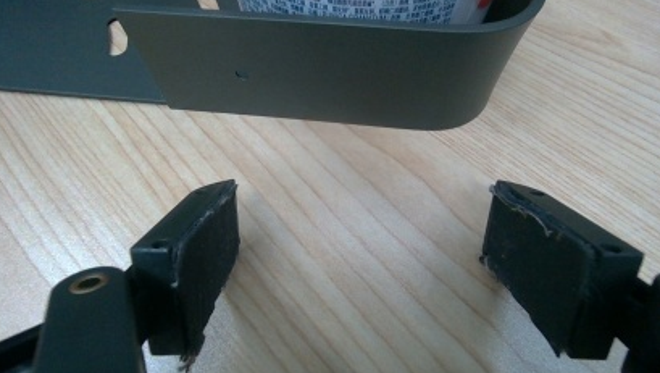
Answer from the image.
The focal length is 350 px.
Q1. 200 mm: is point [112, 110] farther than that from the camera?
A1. no

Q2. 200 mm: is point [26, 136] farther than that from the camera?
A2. no

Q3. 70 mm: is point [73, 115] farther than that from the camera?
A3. yes

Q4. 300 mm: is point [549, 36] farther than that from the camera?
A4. no

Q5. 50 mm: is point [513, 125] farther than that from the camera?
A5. yes

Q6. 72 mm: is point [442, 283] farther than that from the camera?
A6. yes

